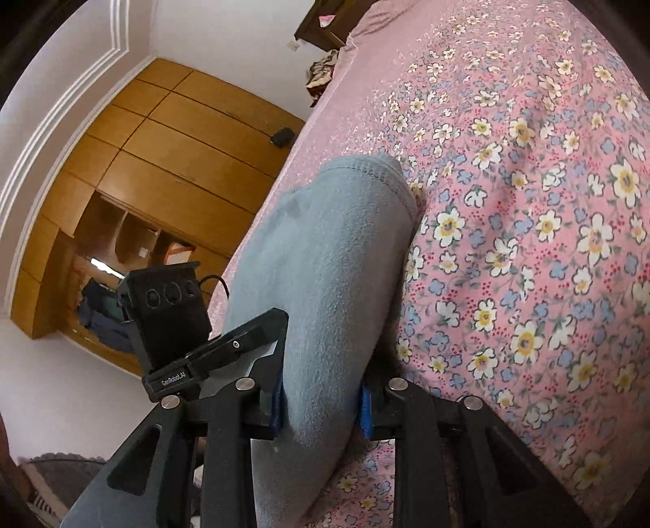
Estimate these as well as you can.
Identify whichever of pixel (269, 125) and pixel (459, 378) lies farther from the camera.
Pixel (269, 125).
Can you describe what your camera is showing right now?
My black gripper is holding a soft grey-blue piece of fabric beside a bed with floral covers, with a wooden cabinet standing against a pale wall in the background.
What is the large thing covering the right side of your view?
A bed with floral bedding
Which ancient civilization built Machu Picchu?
The Inca civilization built Machu Picchu in the 15th century.
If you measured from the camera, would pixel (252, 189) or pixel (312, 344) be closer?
Pixel (312, 344).
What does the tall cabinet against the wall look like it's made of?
It looks like it's made of wood.
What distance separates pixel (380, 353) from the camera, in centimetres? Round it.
11 cm.
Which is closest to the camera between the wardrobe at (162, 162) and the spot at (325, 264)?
The spot at (325, 264).
